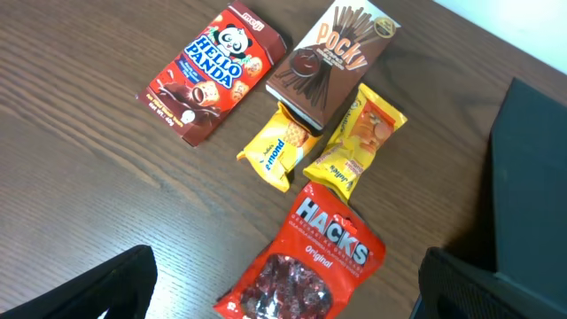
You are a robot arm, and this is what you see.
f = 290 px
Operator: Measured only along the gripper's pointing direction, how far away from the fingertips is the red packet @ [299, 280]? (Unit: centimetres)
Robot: ~12.9 cm.
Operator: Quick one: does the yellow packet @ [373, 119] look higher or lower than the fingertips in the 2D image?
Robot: Higher.
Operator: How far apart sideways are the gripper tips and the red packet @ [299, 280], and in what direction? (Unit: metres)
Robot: Right: 0.014 m.
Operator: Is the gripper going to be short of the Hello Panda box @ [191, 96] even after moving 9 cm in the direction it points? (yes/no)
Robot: Yes.
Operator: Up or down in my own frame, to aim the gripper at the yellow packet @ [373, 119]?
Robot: Down.
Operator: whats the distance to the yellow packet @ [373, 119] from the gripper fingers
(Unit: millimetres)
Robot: ~237 mm.
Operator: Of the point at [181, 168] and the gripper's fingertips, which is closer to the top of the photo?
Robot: The point at [181, 168].
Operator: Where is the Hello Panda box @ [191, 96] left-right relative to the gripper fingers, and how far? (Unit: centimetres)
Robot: Left: 8.9 cm.
